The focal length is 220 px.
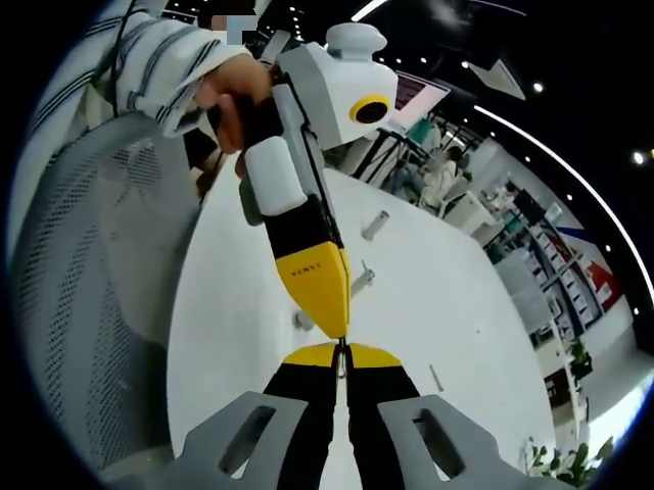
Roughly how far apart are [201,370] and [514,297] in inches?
46.94

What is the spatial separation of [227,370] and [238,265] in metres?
0.126

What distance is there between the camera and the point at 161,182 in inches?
7.08

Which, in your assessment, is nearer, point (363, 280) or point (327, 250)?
point (327, 250)

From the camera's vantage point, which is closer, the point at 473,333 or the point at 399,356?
the point at 399,356

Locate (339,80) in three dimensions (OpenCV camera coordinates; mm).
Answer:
(1, -91, 90)

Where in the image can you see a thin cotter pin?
(341, 346)

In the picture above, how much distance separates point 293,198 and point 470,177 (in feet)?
15.106

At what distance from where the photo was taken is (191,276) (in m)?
0.201

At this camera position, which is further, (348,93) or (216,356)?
(216,356)

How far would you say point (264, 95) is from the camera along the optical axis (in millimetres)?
91

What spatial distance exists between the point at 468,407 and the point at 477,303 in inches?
13.42

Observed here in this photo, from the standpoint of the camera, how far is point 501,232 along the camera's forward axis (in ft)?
9.549

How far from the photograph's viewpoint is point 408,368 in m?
0.265

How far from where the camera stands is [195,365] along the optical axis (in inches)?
5.75

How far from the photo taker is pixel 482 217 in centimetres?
292.9

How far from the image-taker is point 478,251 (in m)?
0.881

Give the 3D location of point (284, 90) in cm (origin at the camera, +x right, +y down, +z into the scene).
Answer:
(-2.7, -8.0, 8.5)
